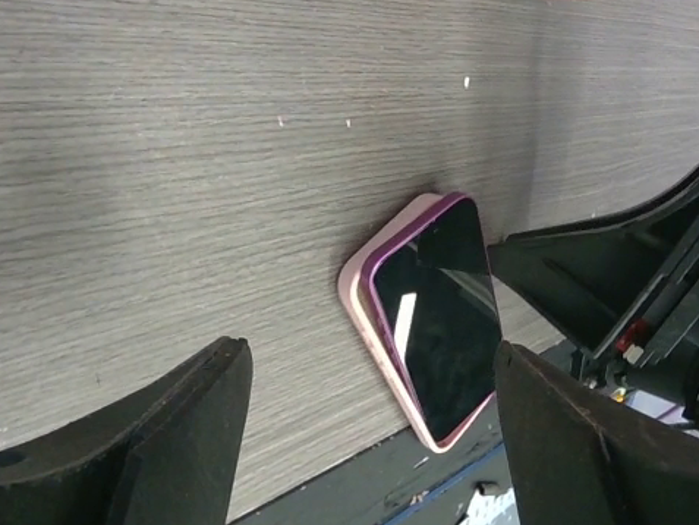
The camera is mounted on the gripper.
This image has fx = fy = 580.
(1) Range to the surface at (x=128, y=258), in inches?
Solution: The surface at (x=128, y=258) has a depth from the camera of 7.8 inches.
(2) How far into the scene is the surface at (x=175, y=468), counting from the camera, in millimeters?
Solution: The estimated depth of the surface at (x=175, y=468) from the camera is 93 millimeters.
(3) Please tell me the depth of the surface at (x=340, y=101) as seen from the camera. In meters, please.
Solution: Relative to the camera, the surface at (x=340, y=101) sits at a depth of 0.242 meters.
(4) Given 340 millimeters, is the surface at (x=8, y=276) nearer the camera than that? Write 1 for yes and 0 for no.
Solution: 1
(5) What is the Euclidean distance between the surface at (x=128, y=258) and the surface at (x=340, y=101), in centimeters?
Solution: A straight line from the surface at (x=128, y=258) to the surface at (x=340, y=101) would be 10.6 centimeters long.
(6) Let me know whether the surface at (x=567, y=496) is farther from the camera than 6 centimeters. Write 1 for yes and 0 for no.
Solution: 1
